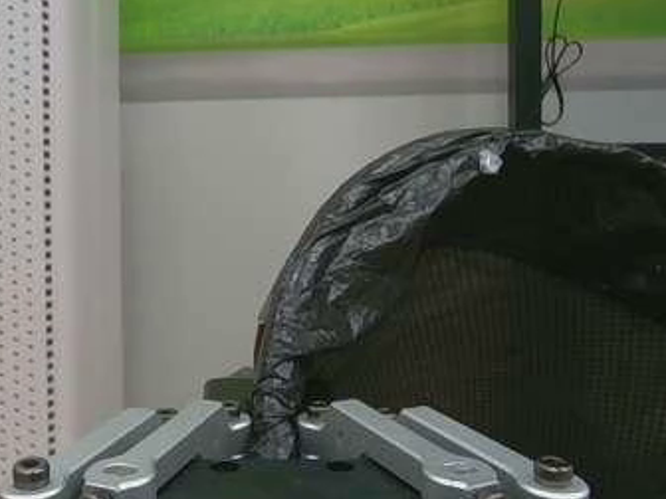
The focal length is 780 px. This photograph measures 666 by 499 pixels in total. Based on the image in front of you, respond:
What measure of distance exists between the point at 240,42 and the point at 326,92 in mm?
171

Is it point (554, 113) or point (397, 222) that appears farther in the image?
point (554, 113)

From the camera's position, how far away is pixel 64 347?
844 millimetres

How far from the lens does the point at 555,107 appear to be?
1.37 m

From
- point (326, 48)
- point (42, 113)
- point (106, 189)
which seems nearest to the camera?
point (42, 113)

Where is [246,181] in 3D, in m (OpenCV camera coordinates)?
(-0.152, -0.119, 1.351)

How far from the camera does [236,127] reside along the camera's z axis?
1342mm

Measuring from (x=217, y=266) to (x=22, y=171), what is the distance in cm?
57.2

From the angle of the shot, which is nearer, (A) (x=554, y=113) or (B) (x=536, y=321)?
(B) (x=536, y=321)

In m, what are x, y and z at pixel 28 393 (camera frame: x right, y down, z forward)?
(-0.337, 0.161, 0.836)

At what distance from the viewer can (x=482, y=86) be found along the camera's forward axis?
1357 mm

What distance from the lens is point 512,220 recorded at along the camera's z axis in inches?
11.05

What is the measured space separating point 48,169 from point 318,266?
0.71 m

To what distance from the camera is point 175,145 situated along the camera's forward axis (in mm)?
1339

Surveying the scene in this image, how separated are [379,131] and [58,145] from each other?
0.66 metres

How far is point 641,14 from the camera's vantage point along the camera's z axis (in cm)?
136.0

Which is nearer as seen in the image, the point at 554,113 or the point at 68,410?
the point at 68,410

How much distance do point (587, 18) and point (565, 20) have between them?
36 millimetres

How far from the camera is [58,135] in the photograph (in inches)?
32.42

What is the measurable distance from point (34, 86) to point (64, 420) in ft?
1.23

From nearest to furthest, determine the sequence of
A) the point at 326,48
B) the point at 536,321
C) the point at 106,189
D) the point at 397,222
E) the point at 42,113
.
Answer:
the point at 397,222 → the point at 536,321 → the point at 42,113 → the point at 106,189 → the point at 326,48

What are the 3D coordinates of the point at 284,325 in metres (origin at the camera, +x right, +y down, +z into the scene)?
(-0.011, 0.017, 0.179)

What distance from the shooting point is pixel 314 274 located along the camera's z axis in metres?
0.19
